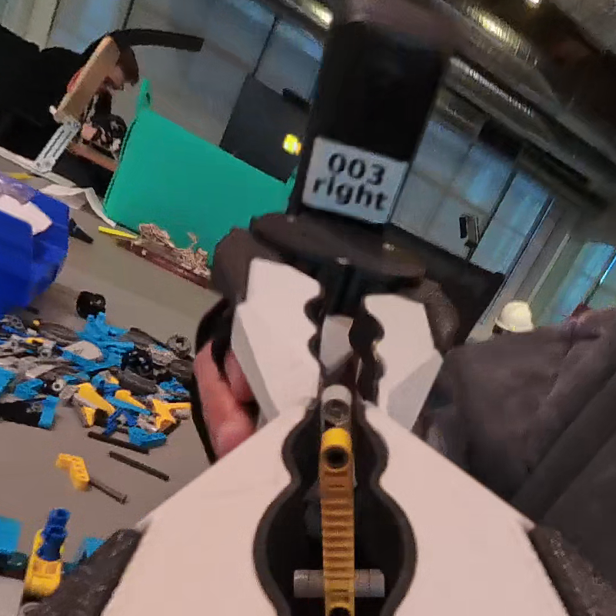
Of the two, the yellow toothed rack at (x=337, y=525) and the surface at (x=176, y=268), the one nearest the camera is the yellow toothed rack at (x=337, y=525).
Between the surface at (x=329, y=161) and the yellow toothed rack at (x=337, y=525), the distance is 0.17m.
The depth of the surface at (x=329, y=161) exceeds that of the surface at (x=285, y=302) by 0.07m.
Seen from the camera, the surface at (x=410, y=318) lies at a depth of 0.23m.
The distance of the surface at (x=410, y=318) from the surface at (x=285, y=302) is about 0.05m.
In this image, the depth of the surface at (x=312, y=573) is roughly 0.14m.
From the viewpoint of this photo, the surface at (x=160, y=333) is 0.85m away.
